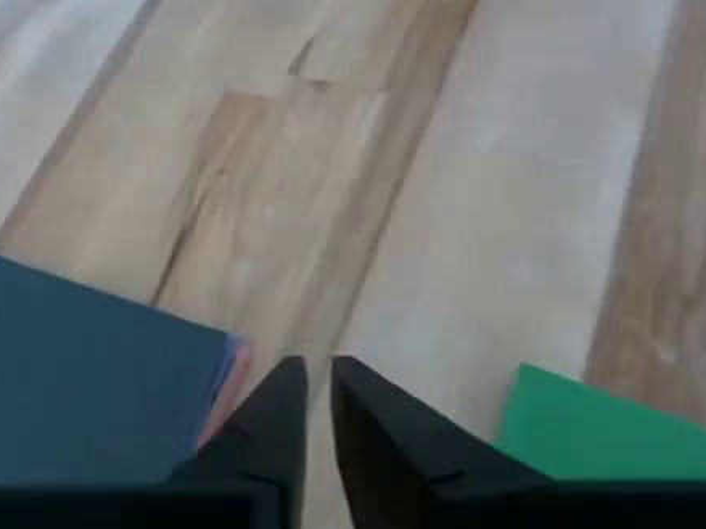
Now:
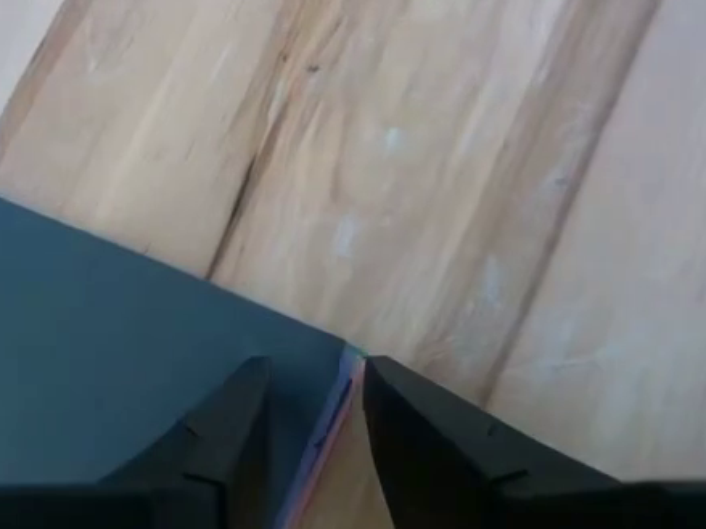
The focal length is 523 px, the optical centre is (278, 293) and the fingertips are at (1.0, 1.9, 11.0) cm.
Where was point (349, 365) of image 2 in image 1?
[232, 349]
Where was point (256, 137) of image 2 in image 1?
[185, 215]
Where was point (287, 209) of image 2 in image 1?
[204, 259]
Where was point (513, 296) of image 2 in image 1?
[343, 303]
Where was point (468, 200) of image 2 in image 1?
[316, 246]
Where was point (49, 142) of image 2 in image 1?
[48, 221]
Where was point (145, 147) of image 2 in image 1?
[113, 222]
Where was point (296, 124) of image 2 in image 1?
[211, 206]
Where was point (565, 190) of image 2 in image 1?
[372, 237]
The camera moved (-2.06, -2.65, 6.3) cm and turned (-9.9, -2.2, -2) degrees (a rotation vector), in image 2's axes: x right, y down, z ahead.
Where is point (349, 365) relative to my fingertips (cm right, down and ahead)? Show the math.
In image 1: (232, 349)
Lens distortion: small
With the camera's turn undone = (232, 349) rotated by (9.9, 2.2, 2) degrees = (252, 257)
Parallax in y = 257 - 365 = -108 px
Pixels from centre = 257 - 293 = -36 px
Depth = (focal length * move down - pixels from centre * move ahead) / parallax = (523 * (-2.65) - (-36) * 6.3) / (-108) = (-1385.95 - (-226.8)) / (-108) = -1159.15 / (-108) = 10.7 cm
Right of the camera = (x - centre x) * depth / focal length = (349 - 278) * 10.7 / 523 = 1.5 cm
Down from the camera = (y - centre y) * depth / focal length = (365 - 293) * 10.7 / 523 = 1.5 cm
Offset = (right, down, depth) - fingertips = (1.5, 1.5, 10.7) - (1.0, 1.9, 11.0) = (0.5, -0.4, -0.3) cm
If I closed now, would that point be between the fingertips? yes
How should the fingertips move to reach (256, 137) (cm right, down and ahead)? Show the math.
In image 1: (185, 215)
Lens distortion: small
With the camera's turn undone = (185, 215) rotated by (9.9, 2.2, 2) degrees = (207, 117)
Parallax in x = 207 - 256 = -49 px
Pixels from centre = 207 - 278 = -71 px
Depth = (focal length * move right - pixels from centre * move ahead) / parallax = (523 * (-2.06) - (-71) * 6.3) / (-49) = (-1077.38 - (-447.3)) / (-49) = -630.08 / (-49) = 12.9 cm
Right of the camera = (x - centre x) * depth / focal length = (256 - 278) * 12.9 / 523 = -0.5 cm
Down from the camera = (y - centre y) * depth / focal length = (137 - 293) * 12.9 / 523 = -3.8 cm
Offset = (right, down, depth) - fingertips = (-0.5, -3.8, 12.9) - (1.0, 1.9, 11.0) = (-1.5, -5.7, 1.9) cm
If I closed now, would that point be between the fingertips? no
